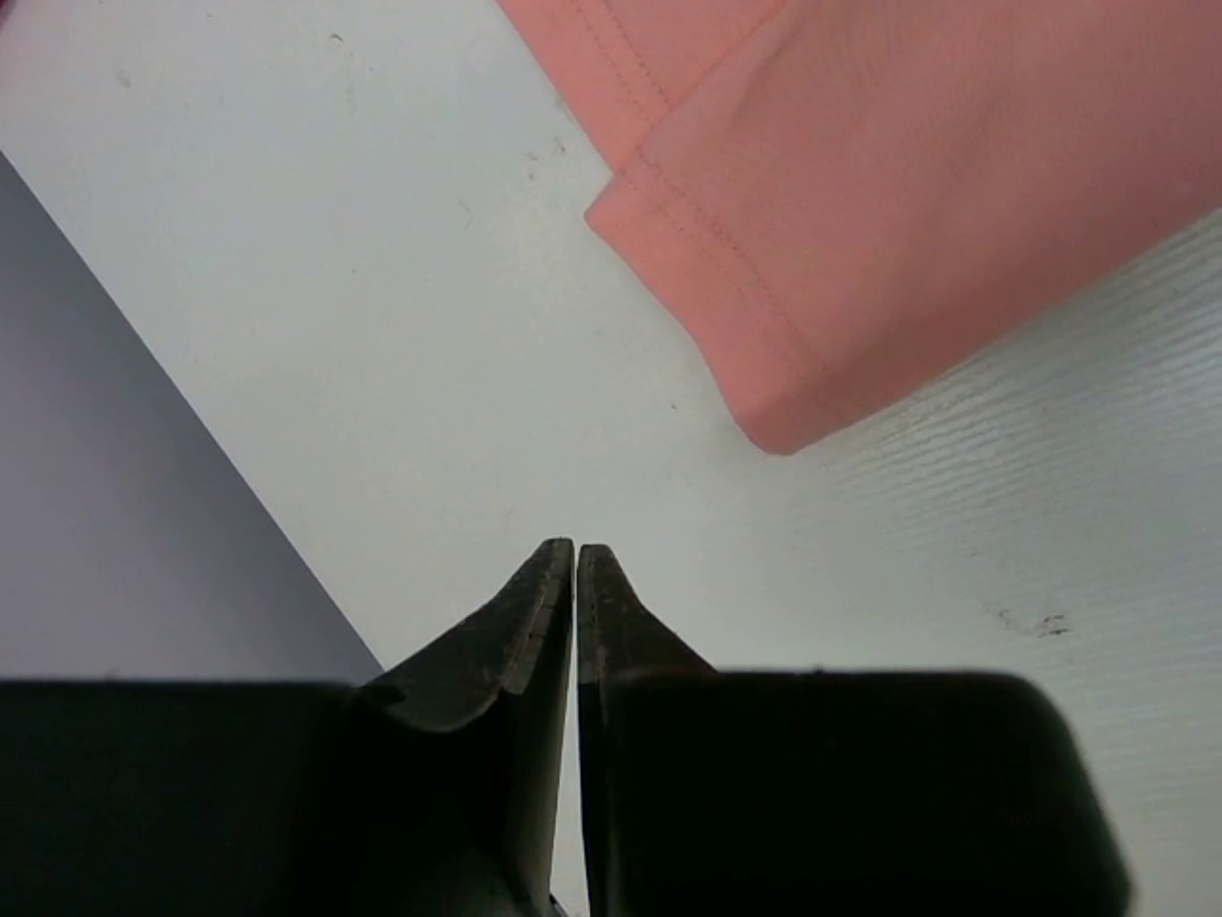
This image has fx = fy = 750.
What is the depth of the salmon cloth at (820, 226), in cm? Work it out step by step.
Physical span ~ 13.7 cm
Endpoints: (592, 226), (1182, 226)
Apparent span = 1182 - 592 = 590 px
Depth = focal length * physical span / apparent span = 750 * 13.7 / 590 = 17.4 cm
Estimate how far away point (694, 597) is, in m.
0.256
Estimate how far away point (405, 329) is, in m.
0.266
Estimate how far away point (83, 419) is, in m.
0.368
